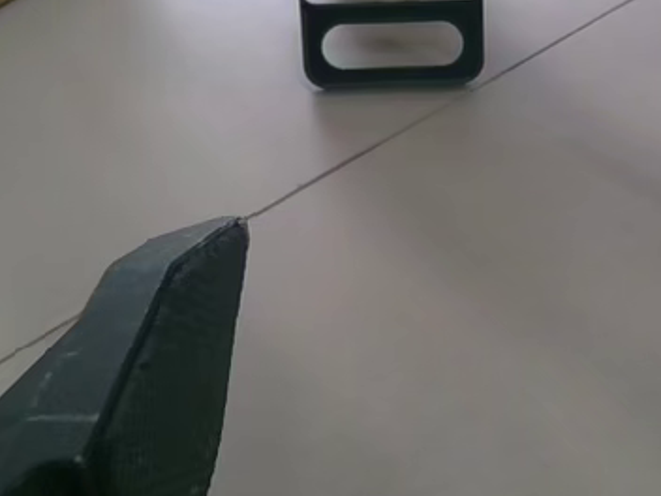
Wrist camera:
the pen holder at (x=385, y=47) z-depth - 0.33 metres
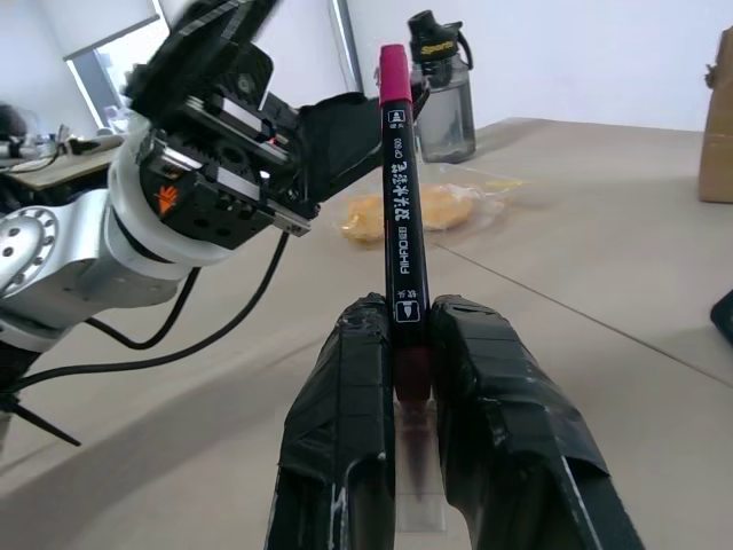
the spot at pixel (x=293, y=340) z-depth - 0.35 metres
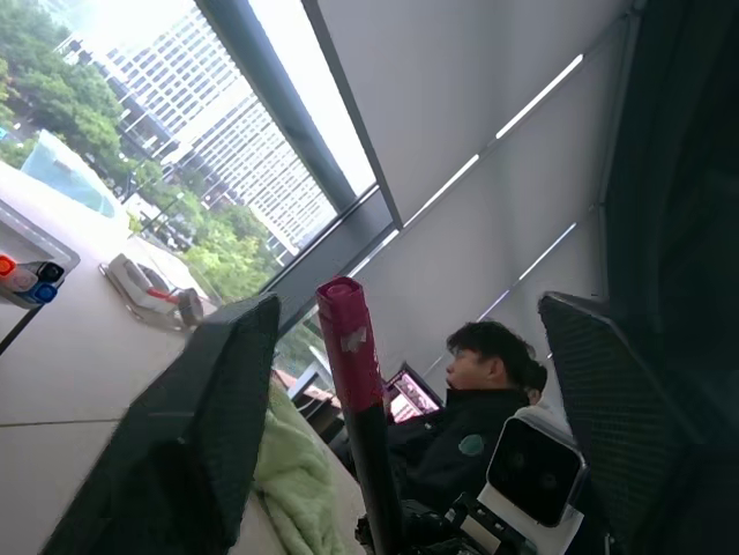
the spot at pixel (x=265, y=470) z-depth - 0.43 metres
